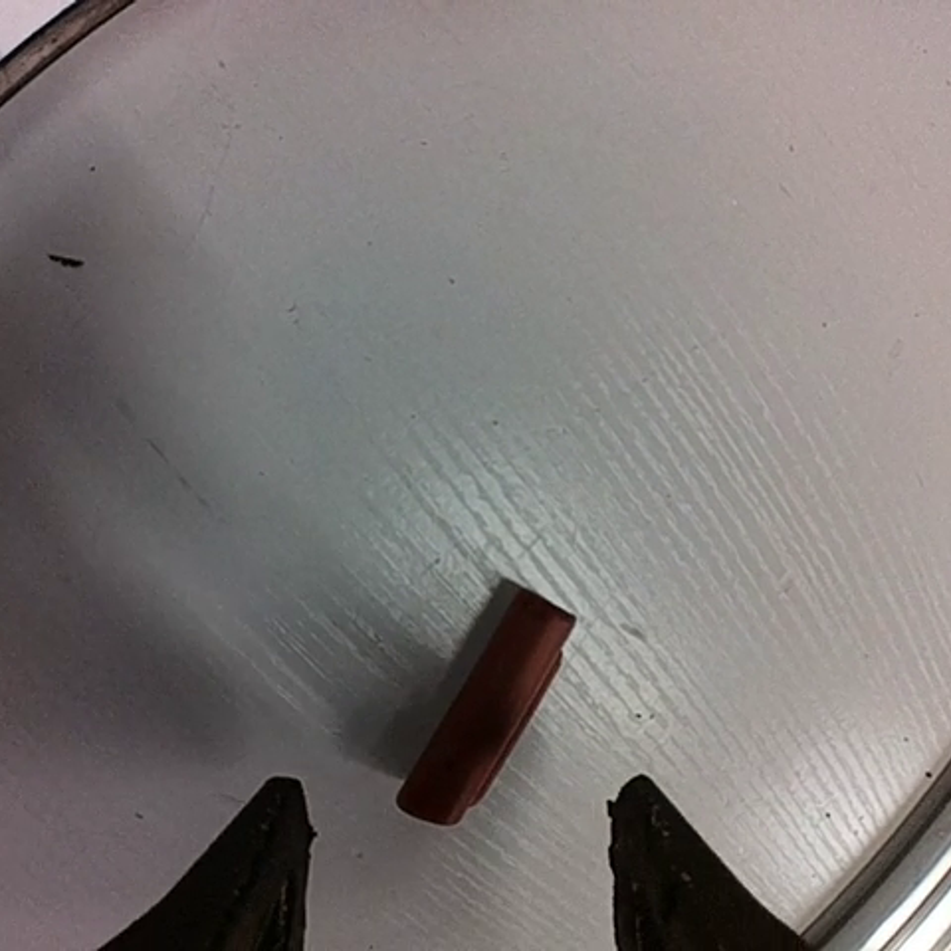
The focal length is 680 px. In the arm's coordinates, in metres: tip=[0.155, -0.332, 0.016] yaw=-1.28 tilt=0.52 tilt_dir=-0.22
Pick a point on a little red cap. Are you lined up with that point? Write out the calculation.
Little red cap: at (488, 706)
Spot straight below the gripper: (450, 774)
Gap right in the image ≈ 0.007 m
Gap up in the image ≈ 0.012 m
Image right, in the arm's axes = (cos(yaw), sin(yaw)) = (cos(-1.28), sin(-1.28)) = (0.287, -0.958)
Image up, in the arm's axes = (-sin(yaw), cos(yaw)) = (0.958, 0.287)
Move = gap right × image right + gap up × image up = 0.007 × (0.287, -0.958) + 0.012 × (0.958, 0.287) = (0.014, -0.003) m
New position = tip + move = (0.155, -0.332) + (0.014, -0.003) = (0.169, -0.335) m
Distance to move = √(0.014² + (-0.003)²) = 0.014 m
Lined up (within 0.02 m)? 0.014 < 0.02, so yes
